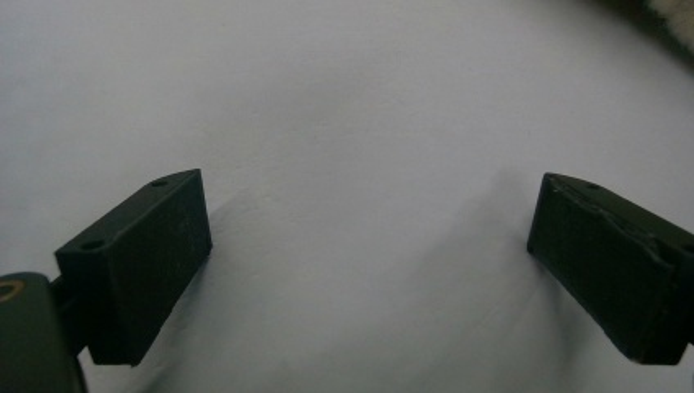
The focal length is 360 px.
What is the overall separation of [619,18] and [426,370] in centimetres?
15.7

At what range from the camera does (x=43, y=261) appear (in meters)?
0.10

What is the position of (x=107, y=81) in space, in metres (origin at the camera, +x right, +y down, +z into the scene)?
(-0.083, -0.040, 0.122)

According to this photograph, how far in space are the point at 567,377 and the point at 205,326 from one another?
9.1 centimetres

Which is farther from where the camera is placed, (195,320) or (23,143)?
(23,143)

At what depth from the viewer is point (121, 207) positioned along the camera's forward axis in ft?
0.23

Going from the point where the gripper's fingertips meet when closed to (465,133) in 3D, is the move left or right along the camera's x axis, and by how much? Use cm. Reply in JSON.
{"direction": "right", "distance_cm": 2.9}

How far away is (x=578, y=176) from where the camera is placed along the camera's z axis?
0.11 metres

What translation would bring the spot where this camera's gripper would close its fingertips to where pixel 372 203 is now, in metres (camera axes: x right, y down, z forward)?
(-0.002, 0.000, -0.006)

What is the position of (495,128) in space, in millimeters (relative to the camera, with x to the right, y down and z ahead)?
(49, -23, 118)

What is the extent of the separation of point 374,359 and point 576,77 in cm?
12.1

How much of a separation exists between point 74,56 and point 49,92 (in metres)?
0.02

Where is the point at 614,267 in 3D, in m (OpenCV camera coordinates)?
(0.048, 0.013, 0.064)

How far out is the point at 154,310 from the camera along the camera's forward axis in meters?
0.07

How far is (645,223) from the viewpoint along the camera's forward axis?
6.2 centimetres

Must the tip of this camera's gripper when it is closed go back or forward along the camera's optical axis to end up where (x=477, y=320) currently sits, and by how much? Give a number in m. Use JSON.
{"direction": "back", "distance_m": 0.020}

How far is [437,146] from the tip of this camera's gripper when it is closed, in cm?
2.7

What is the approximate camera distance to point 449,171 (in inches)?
4.35

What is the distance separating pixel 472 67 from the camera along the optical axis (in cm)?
12.9

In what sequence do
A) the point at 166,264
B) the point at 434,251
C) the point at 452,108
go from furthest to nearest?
the point at 452,108 > the point at 434,251 > the point at 166,264

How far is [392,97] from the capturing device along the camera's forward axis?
122 mm

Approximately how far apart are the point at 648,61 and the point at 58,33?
0.728ft

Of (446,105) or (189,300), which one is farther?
(446,105)

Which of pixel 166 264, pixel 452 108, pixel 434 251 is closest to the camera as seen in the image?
pixel 166 264

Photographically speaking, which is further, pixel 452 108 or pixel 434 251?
pixel 452 108

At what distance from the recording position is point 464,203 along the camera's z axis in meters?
0.11
